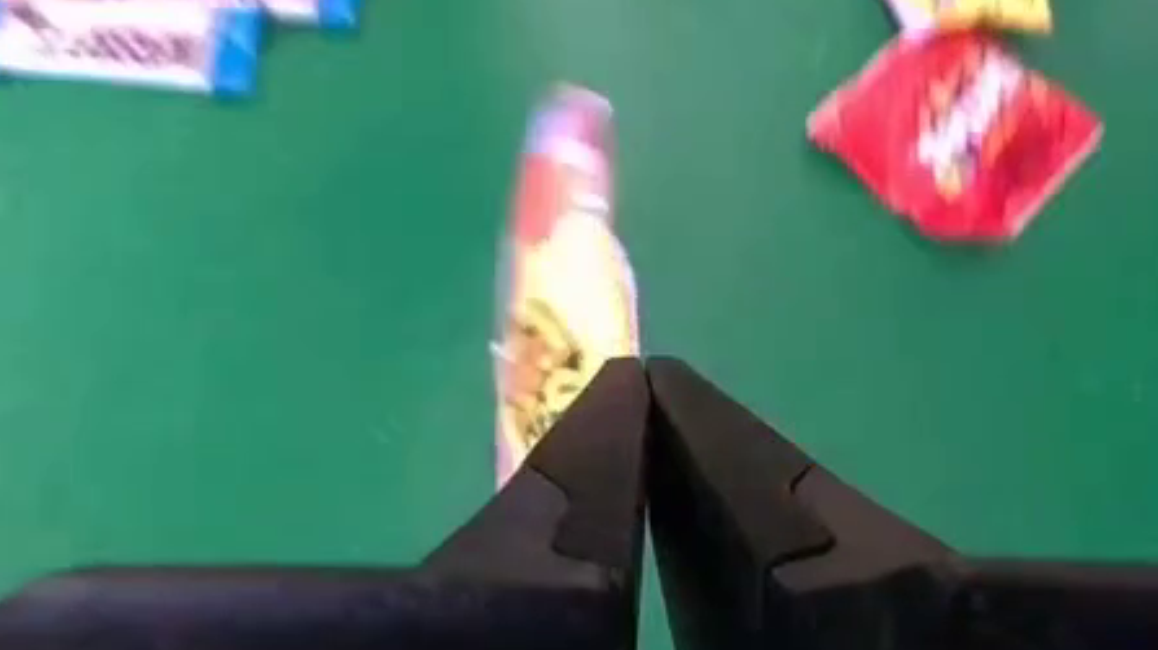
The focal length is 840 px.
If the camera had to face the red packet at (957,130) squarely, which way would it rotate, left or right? right
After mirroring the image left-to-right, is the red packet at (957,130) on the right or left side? left
